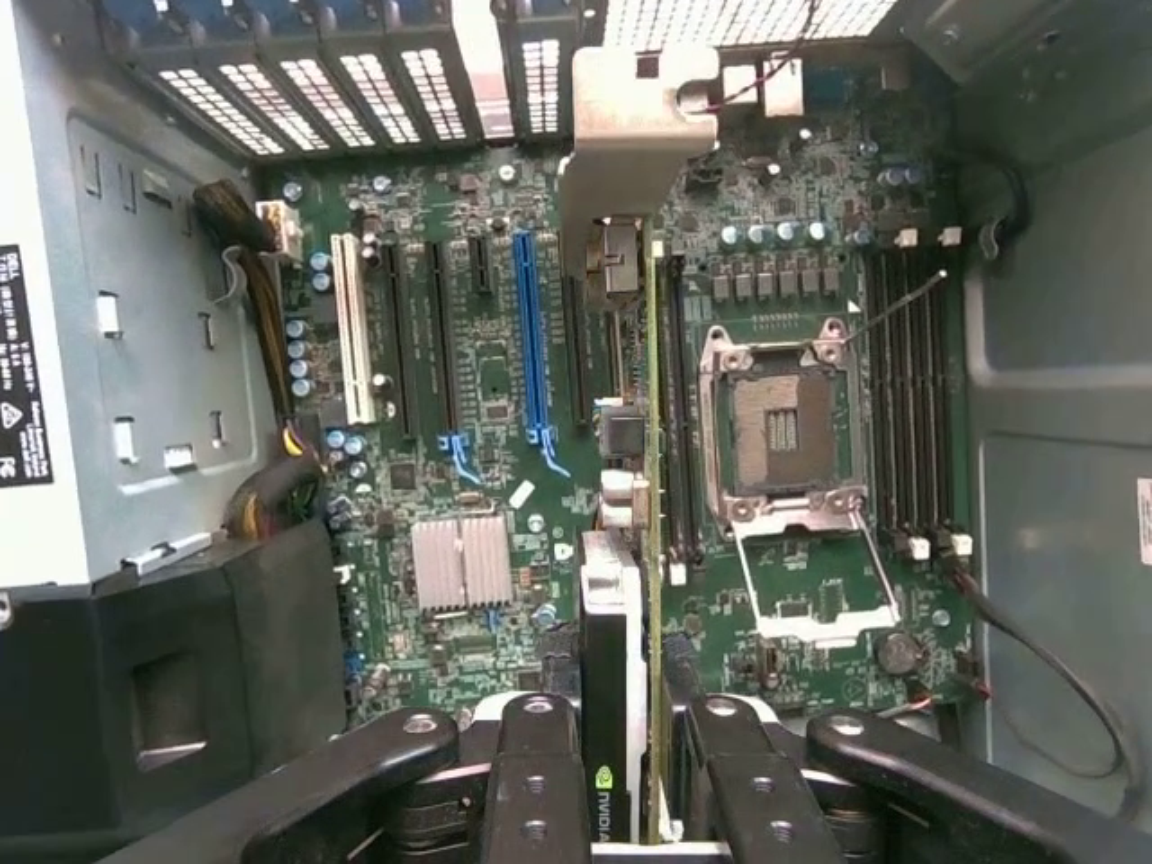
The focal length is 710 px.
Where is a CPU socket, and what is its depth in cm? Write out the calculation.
Location: (782, 445)
Edge pixels: (775, 342), (787, 525)
Size in the image = sqrt((787 - 775)^2 + (525 - 342)^2) = 183 px
True size ≈ 8.7 cm
Distance from the camera = focal length * true size / size in the image = 710 * 8.7 / 183 = 33.8 cm
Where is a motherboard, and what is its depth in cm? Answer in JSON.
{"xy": [474, 391], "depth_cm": 33.6}
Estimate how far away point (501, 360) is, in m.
0.335
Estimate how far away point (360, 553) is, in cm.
34.1
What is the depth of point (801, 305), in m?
0.337
